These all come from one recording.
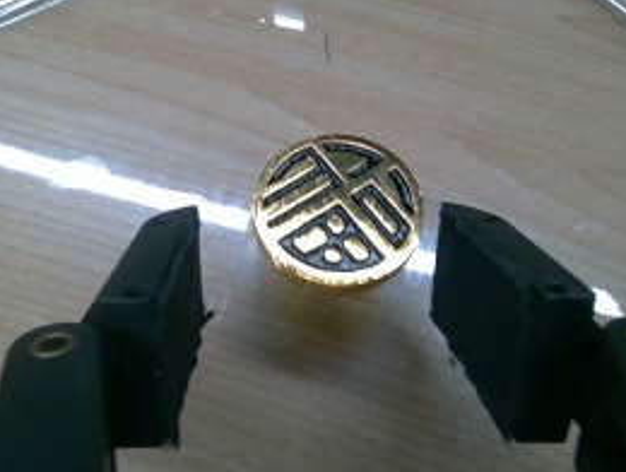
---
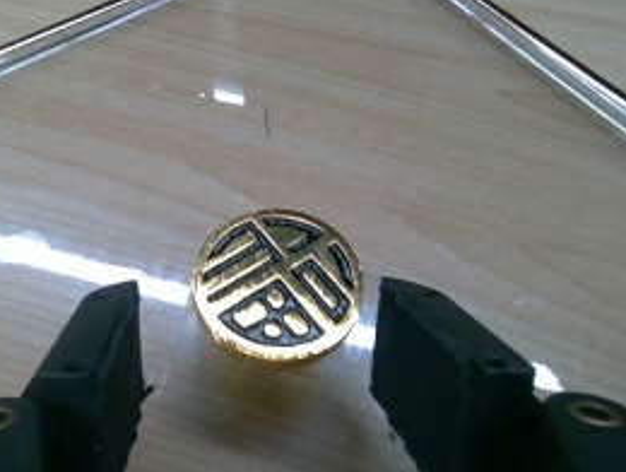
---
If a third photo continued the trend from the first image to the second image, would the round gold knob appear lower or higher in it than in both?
Lower.
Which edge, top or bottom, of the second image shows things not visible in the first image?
Top.
